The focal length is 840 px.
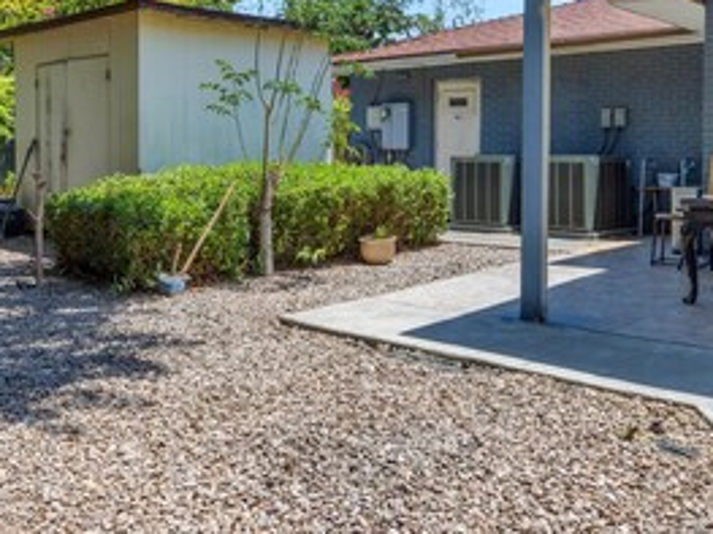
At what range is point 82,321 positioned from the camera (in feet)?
19.3

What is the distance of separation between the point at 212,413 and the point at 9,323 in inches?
98.9

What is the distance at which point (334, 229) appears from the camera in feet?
28.1

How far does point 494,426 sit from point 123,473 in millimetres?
1601

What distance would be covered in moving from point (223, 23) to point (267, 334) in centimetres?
500

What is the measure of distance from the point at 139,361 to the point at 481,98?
9088 mm

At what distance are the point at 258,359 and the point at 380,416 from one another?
1.21 meters

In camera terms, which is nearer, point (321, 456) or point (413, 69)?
point (321, 456)

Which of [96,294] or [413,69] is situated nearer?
[96,294]

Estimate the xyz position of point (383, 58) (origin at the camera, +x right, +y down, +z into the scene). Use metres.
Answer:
(0.42, -3.38, 13.34)

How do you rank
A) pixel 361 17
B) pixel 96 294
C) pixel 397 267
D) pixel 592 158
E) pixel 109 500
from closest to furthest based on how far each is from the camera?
1. pixel 109 500
2. pixel 96 294
3. pixel 397 267
4. pixel 592 158
5. pixel 361 17

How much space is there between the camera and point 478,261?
28.9ft

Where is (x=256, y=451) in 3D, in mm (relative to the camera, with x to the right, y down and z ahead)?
(-418, 732, 3517)

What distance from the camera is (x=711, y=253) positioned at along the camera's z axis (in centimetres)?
838

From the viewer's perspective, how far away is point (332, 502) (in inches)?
119

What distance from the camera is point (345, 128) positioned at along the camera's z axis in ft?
37.1

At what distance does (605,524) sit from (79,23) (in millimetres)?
8374

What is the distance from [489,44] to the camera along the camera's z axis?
1206 cm

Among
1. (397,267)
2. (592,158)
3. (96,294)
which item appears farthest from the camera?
(592,158)

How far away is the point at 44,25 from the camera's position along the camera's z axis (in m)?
9.68

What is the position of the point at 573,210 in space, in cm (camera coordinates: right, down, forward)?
(277, -78, 1115)

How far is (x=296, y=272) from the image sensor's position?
810 cm

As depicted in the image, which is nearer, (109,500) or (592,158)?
(109,500)
